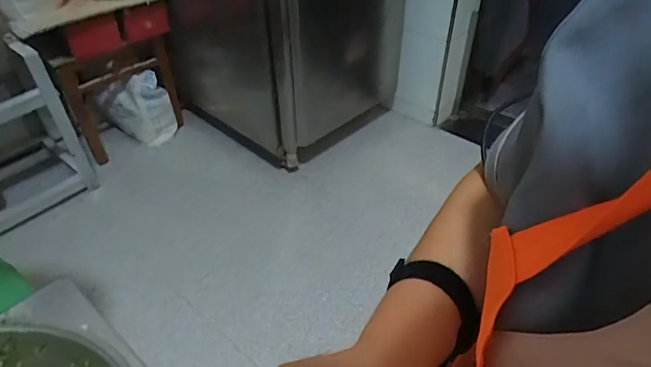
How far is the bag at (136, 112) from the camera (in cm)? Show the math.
Edges: (119, 79), (159, 144)
Physical span ≈ 28.0 cm
Span in the image = √((159 - 119)² + (144 - 79)²) = 76 px
Focal length ≈ 450 px
Distance = focal length × physical span / span in the image = 450 × 28.0 / 76 = 165.8 cm
